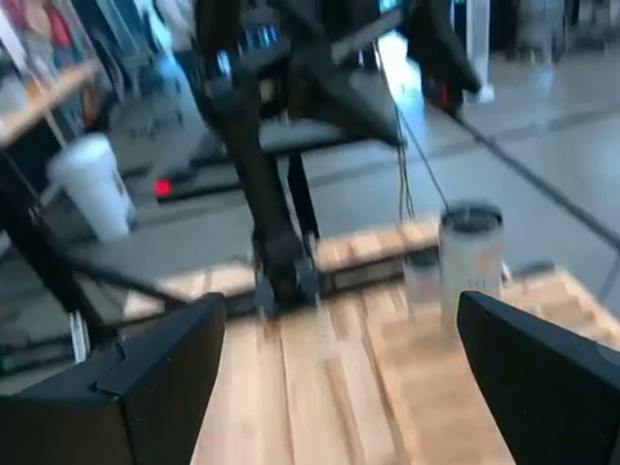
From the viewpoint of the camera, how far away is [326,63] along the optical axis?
0.265 meters

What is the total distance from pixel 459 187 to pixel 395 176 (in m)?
0.443

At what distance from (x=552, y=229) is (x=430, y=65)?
210.5 cm

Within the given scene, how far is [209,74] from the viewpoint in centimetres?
53.5

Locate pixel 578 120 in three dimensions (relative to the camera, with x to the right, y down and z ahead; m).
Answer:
(1.910, -0.796, 2.963)

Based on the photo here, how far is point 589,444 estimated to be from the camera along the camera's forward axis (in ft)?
0.211

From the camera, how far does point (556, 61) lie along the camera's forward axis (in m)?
4.006

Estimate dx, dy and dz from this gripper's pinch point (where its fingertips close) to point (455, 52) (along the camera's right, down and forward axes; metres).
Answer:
(0.093, -0.146, 0.184)

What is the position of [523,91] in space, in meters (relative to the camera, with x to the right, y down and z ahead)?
(1.828, -1.210, 3.563)

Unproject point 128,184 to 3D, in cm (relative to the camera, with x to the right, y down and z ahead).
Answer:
(-161.2, -42.8, 366.6)

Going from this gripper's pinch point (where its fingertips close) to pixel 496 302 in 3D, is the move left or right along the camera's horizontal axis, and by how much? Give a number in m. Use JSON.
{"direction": "right", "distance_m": 0.034}

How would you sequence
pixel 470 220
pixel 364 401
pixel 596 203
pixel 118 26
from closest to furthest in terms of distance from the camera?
pixel 470 220 < pixel 364 401 < pixel 596 203 < pixel 118 26

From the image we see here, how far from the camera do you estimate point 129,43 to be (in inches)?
186.10

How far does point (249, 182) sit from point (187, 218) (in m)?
2.395

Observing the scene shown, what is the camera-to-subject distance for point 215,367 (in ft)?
0.317

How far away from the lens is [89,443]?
0.051m

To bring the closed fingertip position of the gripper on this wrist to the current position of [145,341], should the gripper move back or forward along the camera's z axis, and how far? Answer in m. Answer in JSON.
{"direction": "back", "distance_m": 0.035}

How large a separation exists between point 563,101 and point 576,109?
7.70 inches

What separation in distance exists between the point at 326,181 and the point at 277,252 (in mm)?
2290

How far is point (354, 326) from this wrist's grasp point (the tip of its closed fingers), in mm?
634

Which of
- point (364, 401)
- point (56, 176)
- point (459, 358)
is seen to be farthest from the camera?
point (56, 176)

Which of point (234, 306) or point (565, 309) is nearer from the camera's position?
point (565, 309)

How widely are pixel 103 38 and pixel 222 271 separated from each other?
470.2cm

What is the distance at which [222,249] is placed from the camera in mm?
2488

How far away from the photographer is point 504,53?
447.6 centimetres

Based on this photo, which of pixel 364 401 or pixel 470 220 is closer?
pixel 470 220

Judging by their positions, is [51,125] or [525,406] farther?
[51,125]
